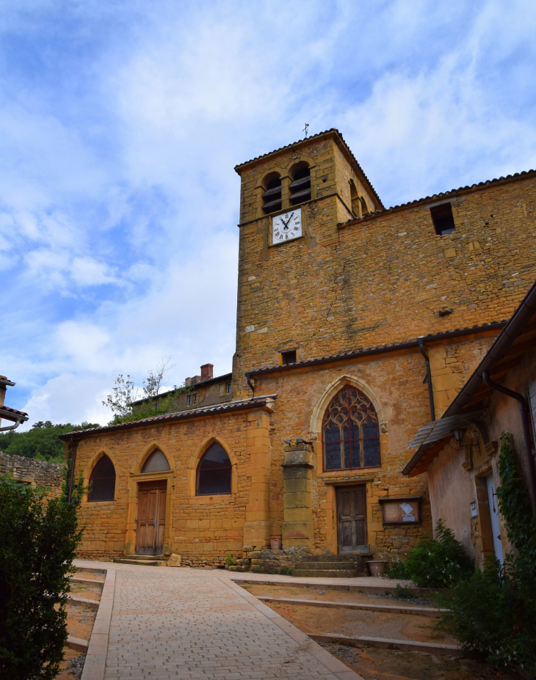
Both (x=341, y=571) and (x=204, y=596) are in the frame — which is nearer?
(x=204, y=596)

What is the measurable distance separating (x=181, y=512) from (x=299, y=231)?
992cm

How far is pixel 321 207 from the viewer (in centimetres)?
1822

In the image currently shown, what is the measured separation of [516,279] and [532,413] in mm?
10972

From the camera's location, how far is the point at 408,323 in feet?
50.7

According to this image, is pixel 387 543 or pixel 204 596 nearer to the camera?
pixel 204 596

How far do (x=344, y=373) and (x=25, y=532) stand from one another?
9.95 m

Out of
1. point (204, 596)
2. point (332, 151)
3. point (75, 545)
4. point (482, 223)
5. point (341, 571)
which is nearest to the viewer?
point (75, 545)

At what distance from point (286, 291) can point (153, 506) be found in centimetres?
784

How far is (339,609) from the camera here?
7125mm

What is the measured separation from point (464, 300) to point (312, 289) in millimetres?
4697

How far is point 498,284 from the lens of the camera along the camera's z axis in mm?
14742

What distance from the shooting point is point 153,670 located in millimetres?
4207

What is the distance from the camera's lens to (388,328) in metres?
15.7

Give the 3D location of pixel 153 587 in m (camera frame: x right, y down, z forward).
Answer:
(-1.81, 3.93, 8.55)

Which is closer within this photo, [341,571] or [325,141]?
[341,571]

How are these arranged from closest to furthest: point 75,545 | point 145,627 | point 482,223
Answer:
1. point 75,545
2. point 145,627
3. point 482,223

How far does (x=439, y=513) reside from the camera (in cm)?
990

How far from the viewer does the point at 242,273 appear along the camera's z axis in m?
19.0

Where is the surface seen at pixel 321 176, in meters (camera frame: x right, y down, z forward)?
(1.85, -5.68, 18.66)

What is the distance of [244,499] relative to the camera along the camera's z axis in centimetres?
1288

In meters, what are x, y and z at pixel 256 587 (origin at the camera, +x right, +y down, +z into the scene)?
(-0.19, 4.21, 9.16)

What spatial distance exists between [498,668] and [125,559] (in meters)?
11.5
